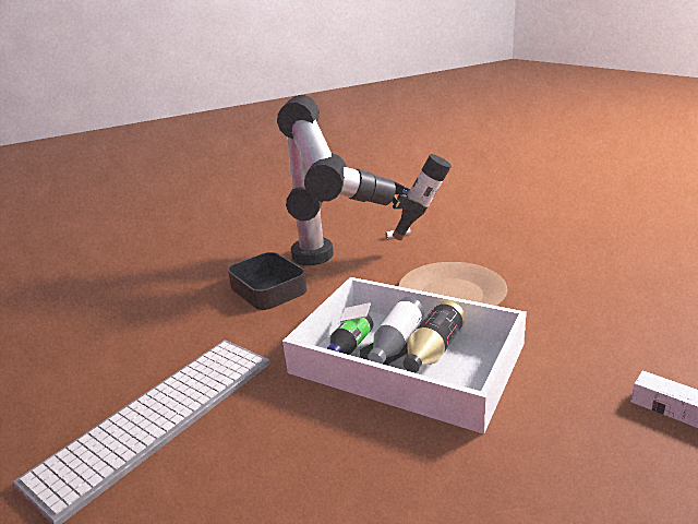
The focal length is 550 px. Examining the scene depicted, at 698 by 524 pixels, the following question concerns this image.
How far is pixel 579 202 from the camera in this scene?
1674 mm

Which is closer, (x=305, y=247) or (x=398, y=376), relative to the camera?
(x=398, y=376)

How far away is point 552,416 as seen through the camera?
891 mm

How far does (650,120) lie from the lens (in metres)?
2.439

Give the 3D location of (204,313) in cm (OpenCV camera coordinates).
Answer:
(-33.3, 12.0, 126.3)

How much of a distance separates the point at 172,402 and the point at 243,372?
0.135 meters

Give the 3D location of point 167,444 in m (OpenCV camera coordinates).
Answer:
(-0.299, 0.301, 0.902)

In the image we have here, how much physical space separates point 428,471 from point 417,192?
71.6 centimetres

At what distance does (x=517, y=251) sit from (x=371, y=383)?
66.1 cm

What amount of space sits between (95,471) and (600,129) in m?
2.314

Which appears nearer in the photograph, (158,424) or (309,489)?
(309,489)

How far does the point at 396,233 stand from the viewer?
4.643 feet

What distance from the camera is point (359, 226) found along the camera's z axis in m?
1.642

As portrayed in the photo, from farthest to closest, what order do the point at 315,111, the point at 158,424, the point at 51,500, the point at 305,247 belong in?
the point at 305,247 → the point at 315,111 → the point at 158,424 → the point at 51,500

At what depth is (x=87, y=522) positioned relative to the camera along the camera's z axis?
0.779 m

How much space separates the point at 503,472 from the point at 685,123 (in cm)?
216.6

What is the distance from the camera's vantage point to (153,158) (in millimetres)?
2526

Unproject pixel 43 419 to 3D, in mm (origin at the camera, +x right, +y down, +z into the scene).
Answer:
(-548, 282, 981)

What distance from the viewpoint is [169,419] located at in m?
0.933

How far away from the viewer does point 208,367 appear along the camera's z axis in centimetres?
105.8

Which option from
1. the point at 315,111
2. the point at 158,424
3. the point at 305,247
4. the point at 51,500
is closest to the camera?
the point at 51,500

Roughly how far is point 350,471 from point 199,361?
0.403 metres

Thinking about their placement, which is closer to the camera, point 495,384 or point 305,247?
point 495,384
